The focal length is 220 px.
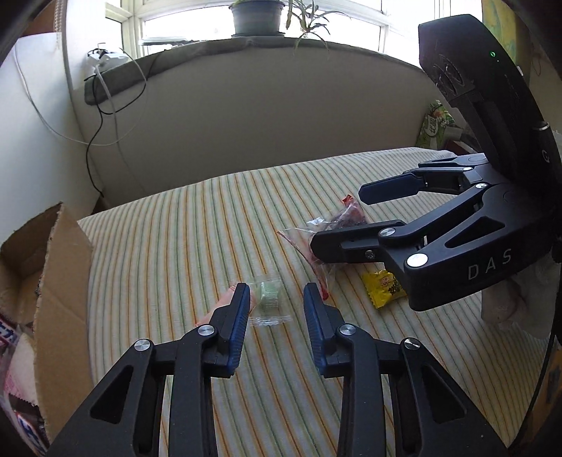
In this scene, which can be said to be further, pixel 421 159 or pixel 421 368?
pixel 421 159

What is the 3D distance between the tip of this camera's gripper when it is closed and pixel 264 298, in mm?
19

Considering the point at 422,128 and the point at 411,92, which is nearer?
the point at 411,92

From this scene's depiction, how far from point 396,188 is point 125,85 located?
0.565m

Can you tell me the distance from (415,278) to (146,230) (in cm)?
21.6

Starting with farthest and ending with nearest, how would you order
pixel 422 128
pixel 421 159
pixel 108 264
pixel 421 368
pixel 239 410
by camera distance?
pixel 422 128, pixel 421 159, pixel 108 264, pixel 239 410, pixel 421 368

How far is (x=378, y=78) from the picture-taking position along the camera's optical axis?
0.498 m

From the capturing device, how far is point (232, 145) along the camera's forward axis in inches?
20.60

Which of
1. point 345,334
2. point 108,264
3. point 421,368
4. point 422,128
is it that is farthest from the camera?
point 422,128

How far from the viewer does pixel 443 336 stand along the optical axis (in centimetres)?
11.5

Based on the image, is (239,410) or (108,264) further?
(108,264)

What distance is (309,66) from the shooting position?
0.435 metres

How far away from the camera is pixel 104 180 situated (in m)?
0.435

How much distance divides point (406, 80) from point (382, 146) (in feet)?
0.930

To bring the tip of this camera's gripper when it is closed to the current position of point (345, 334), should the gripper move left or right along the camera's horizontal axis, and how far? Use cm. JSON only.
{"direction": "right", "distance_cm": 2.6}

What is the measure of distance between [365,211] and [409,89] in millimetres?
719

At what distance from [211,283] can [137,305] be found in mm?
64

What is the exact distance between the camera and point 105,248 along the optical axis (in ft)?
0.562

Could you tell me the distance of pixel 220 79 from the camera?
40.1 centimetres

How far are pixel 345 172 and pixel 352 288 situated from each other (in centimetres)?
15.7

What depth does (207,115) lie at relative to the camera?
0.448m

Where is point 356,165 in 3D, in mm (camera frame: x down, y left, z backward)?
(-91, -105, -262)

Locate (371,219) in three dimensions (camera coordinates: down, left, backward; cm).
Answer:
(-1.4, -9.3, -19.9)

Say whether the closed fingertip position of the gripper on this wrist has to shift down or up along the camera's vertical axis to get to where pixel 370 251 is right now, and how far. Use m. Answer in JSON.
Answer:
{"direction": "up", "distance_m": 0.027}

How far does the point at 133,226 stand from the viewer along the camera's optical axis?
0.189m

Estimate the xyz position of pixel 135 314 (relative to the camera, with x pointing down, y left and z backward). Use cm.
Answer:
(6.1, 10.6, -12.9)

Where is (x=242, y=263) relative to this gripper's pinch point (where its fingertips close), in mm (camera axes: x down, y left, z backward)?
(-12, 26, -34)
